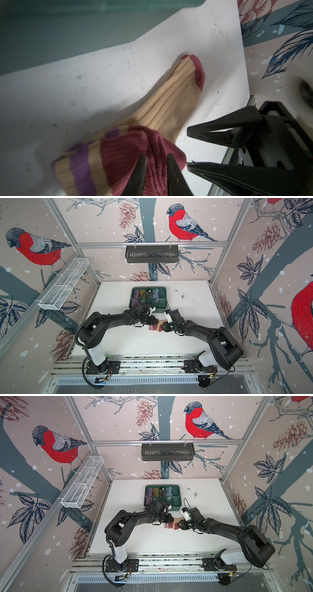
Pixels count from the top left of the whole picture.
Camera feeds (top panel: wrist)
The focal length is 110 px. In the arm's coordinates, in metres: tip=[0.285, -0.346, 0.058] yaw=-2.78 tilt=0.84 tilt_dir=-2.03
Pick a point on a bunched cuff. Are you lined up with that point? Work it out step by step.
Bunched cuff: pixel (135, 153)
Spot straight below the gripper: (151, 158)
Offset right in the image: about -0.014 m
Offset up in the image: about 0.006 m
Image right, in the arm's axes = (cos(yaw), sin(yaw)) = (cos(-2.78), sin(-2.78)) = (-0.935, -0.354)
Image up, in the arm's axes = (-sin(yaw), cos(yaw)) = (0.354, -0.935)
Move = offset right * image right + offset up * image up = -0.014 * (-0.935, -0.354) + 0.006 * (0.354, -0.935) = (0.015, -0.001) m
New position = tip + move = (0.285, -0.346) + (0.015, -0.001) = (0.300, -0.347) m
Length of the move = sqrt(0.015^2 + (-0.001)^2) = 0.015 m
Lined up (within 0.02 m)? 0.015 < 0.02, so yes
